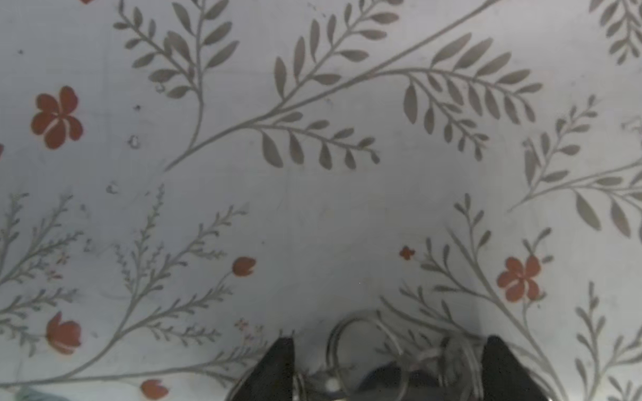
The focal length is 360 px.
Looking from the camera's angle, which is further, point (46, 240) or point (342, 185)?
point (46, 240)

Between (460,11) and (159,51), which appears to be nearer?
(460,11)

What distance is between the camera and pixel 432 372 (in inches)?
4.16

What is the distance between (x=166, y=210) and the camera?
0.12 m

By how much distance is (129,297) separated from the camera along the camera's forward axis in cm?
12.2

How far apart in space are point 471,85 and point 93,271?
0.12 meters

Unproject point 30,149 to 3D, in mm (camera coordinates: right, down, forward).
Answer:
(-85, -16, 123)

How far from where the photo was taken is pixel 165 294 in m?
0.12

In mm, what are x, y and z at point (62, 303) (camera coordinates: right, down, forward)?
(-75, 27, 127)

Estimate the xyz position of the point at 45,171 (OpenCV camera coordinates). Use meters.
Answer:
(-0.080, -0.009, 0.123)

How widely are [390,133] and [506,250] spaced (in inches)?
1.80

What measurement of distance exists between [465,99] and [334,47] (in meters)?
0.04

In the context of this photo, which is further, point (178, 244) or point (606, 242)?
point (178, 244)

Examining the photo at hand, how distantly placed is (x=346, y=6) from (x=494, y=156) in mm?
58

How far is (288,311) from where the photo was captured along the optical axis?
0.369 ft

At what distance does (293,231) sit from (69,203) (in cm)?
6.8

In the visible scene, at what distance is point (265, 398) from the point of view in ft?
0.27

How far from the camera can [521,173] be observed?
9.3 centimetres

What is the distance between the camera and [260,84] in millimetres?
106

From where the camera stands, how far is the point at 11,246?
0.421ft

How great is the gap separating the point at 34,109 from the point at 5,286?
51 millimetres
